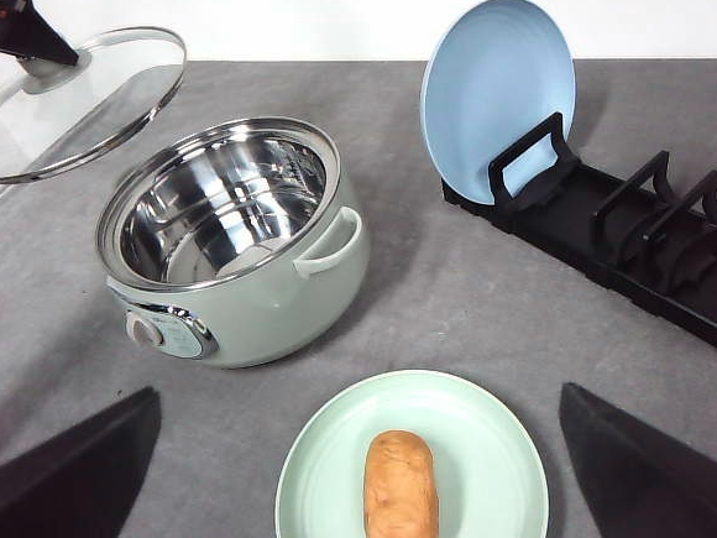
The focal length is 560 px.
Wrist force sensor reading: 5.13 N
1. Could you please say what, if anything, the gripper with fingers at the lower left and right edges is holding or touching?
That gripper doesn't appear to be holding or touching anything.
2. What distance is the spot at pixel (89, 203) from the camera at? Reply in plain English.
About 82.1 cm.
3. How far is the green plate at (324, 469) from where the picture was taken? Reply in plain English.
45.4 cm, roughly.
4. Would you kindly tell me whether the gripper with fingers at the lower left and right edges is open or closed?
The gripper is open.
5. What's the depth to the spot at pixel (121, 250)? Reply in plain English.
It's roughly 52.2 cm from the lens.
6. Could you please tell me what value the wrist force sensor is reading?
The wrist force sensor is reading 5.13 N.
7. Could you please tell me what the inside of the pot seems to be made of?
The inside of the pot seems to be made of shiny metal.
